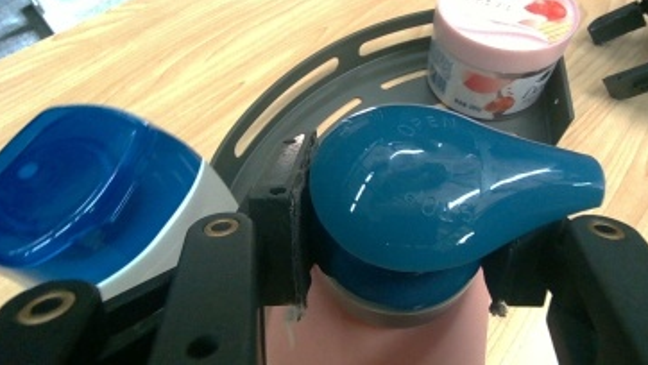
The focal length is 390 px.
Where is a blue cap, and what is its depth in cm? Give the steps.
Position in the image: (65, 183)
Opposite edges: (9, 144), (141, 250)
Size in the image = sqrt((141 - 9)^2 + (250 - 144)^2) = 169 px
True size: about 3.8 cm
Distance from the camera = focal length * true size / size in the image = 390 * 3.8 / 169 = 8.8 cm
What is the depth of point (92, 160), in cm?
8.8
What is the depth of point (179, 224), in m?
0.10
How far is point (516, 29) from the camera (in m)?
0.25
